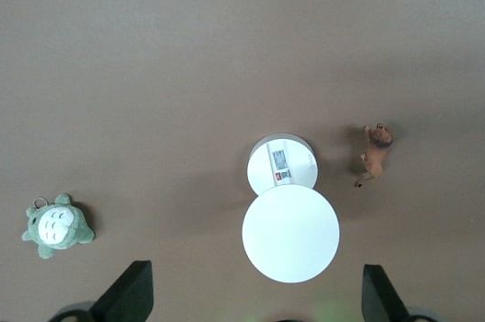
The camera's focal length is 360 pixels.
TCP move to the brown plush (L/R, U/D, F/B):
right by 0.16 metres, then up by 0.05 metres, then forward by 0.38 metres
